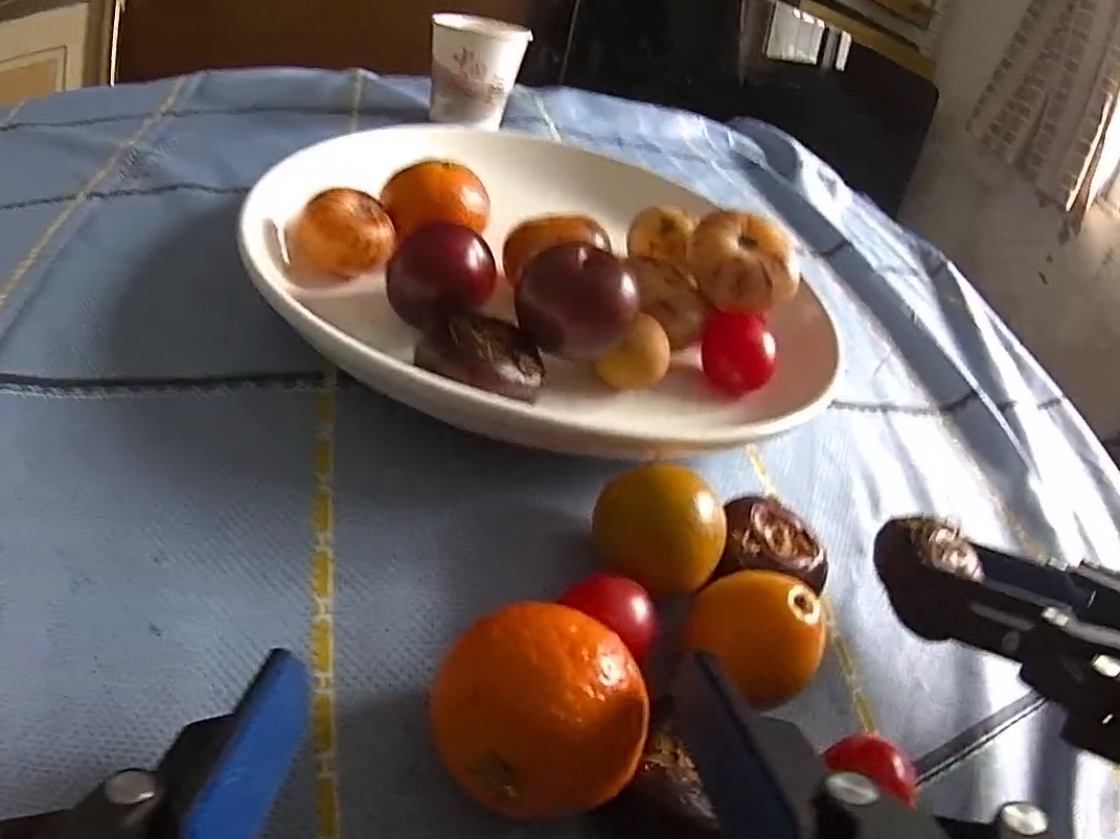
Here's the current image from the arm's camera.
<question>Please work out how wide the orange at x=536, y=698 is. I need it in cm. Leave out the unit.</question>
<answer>4.3</answer>
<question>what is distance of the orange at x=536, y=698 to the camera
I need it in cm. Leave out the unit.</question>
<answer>11.4</answer>
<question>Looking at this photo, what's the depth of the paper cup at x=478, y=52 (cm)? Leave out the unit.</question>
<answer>36.9</answer>
